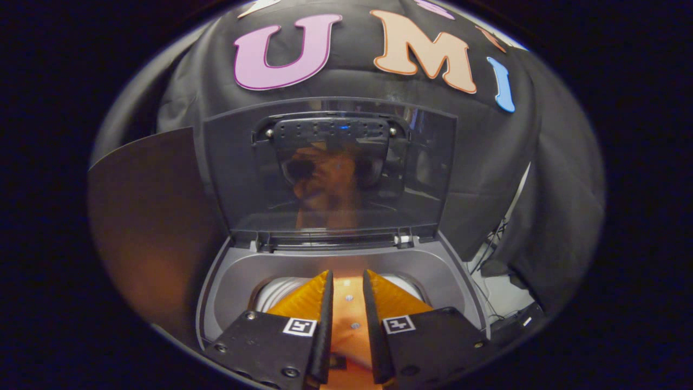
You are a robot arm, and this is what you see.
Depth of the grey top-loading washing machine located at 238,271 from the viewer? 21.5 cm
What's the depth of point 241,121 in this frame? 16.1 cm
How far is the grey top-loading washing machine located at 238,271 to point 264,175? 17.4 cm
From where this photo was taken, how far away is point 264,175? 20.4 cm
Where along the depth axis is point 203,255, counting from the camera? 17.9 cm
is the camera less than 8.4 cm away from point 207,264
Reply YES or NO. NO
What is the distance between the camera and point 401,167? 21.7 cm
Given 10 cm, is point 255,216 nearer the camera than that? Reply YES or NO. NO
